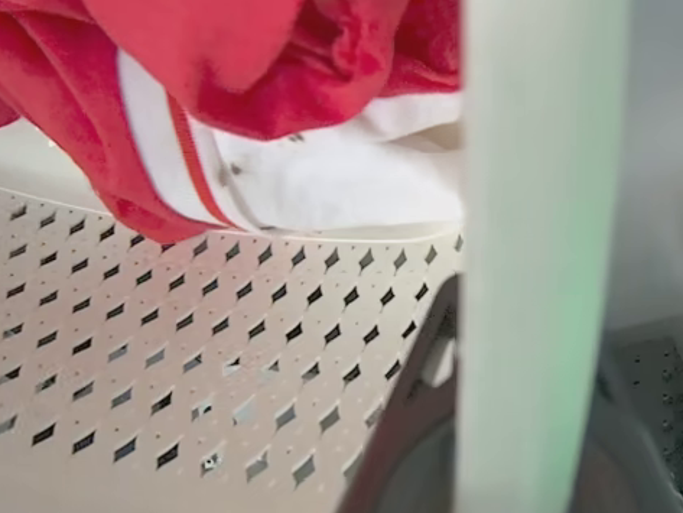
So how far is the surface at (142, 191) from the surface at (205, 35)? 71 mm
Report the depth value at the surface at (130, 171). 219 mm
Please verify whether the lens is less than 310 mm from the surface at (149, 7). yep
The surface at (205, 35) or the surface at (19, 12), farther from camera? the surface at (19, 12)
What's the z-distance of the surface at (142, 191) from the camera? 224 mm
